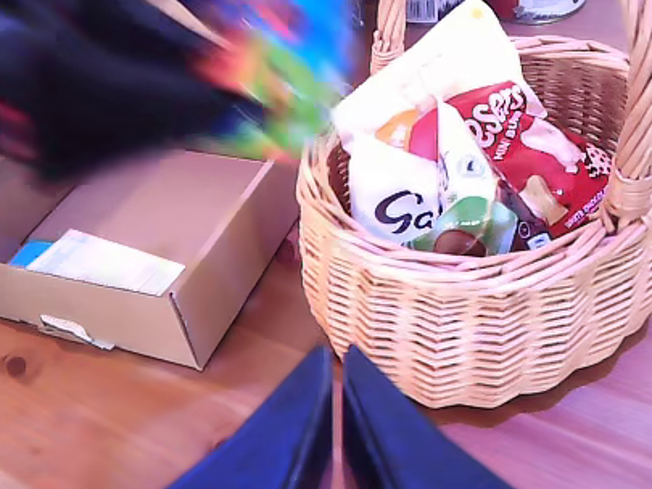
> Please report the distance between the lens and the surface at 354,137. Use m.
0.392 metres
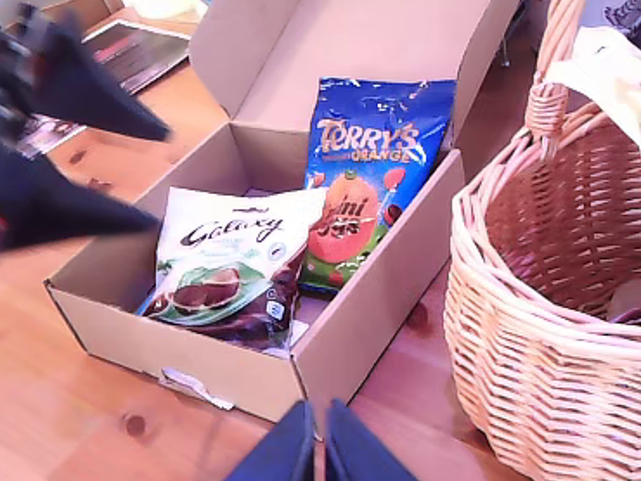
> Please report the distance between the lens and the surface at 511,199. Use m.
0.400 metres
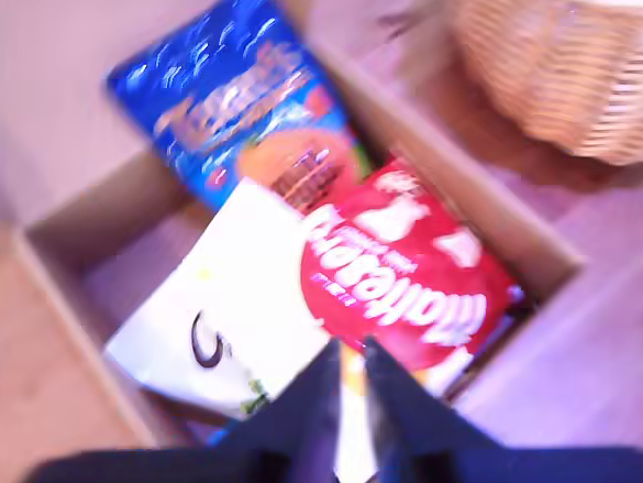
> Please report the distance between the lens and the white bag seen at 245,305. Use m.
0.241 metres
